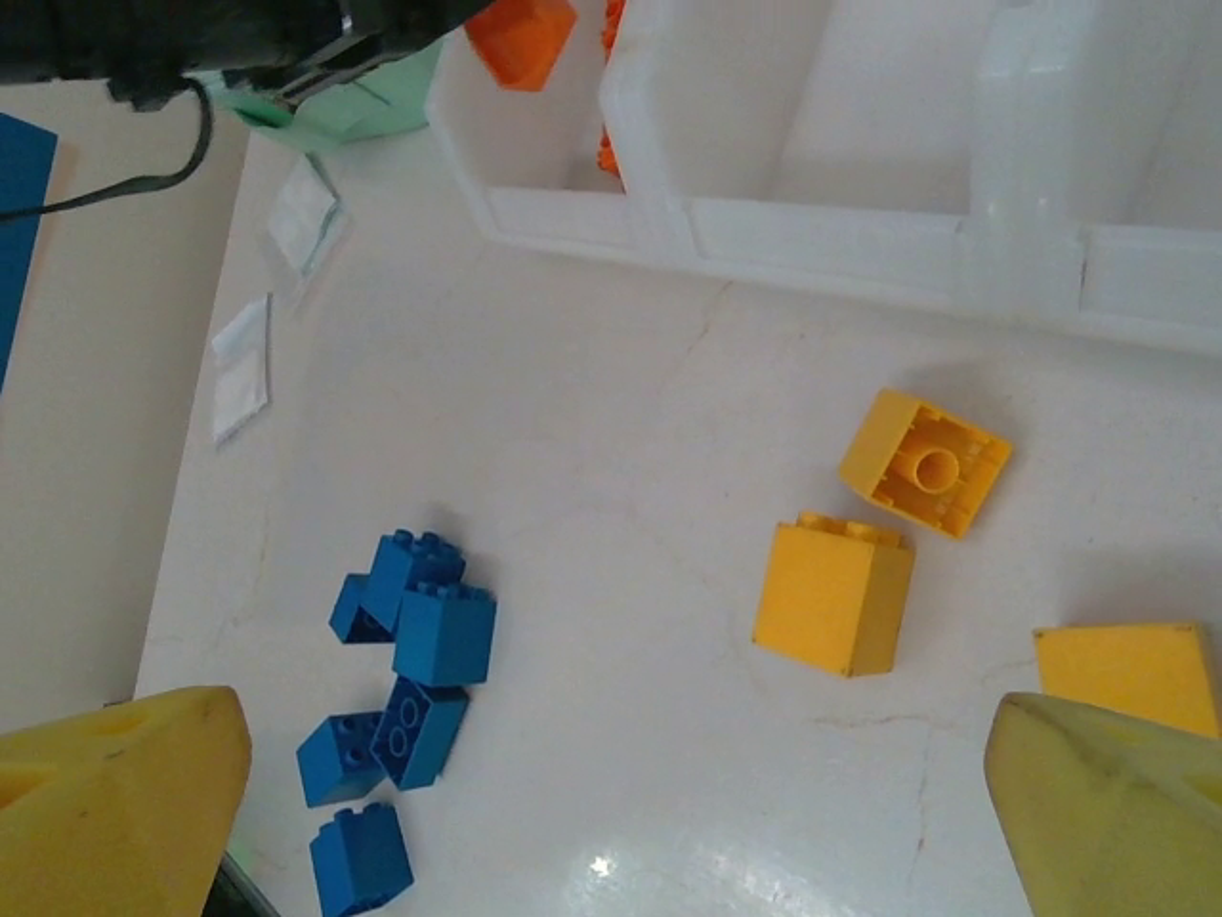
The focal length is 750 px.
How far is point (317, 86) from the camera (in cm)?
23.4
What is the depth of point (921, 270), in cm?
20.3
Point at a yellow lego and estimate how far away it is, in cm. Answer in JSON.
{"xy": [927, 467], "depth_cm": 21.7}
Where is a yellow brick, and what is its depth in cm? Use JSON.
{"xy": [1138, 669], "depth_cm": 16.3}
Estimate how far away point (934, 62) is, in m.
0.247
